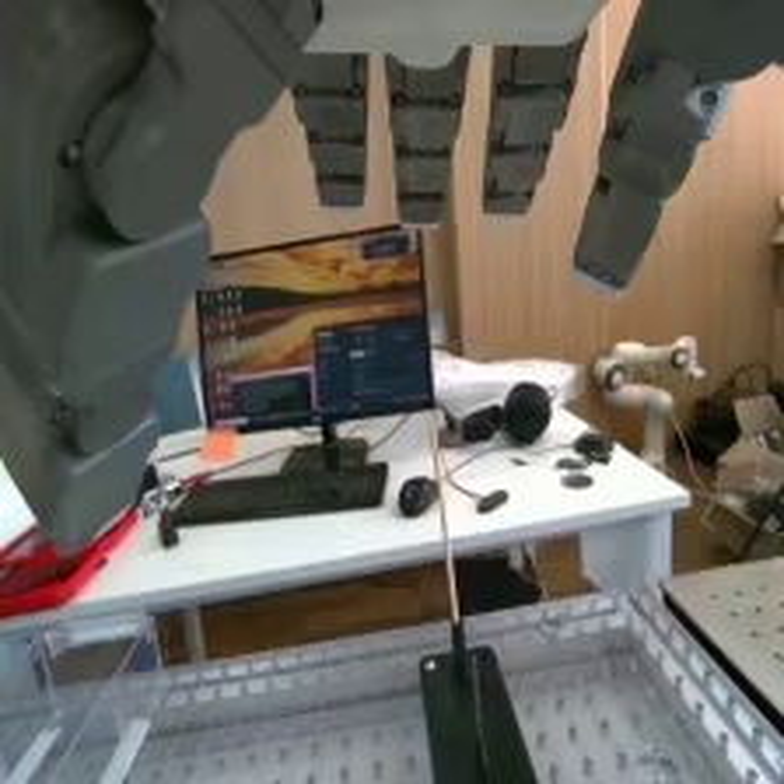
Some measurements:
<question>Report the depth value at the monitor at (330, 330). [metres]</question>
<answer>1.112 metres from the camera.</answer>
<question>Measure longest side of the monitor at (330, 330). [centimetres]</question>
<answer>About 53.0 centimetres, I think.</answer>
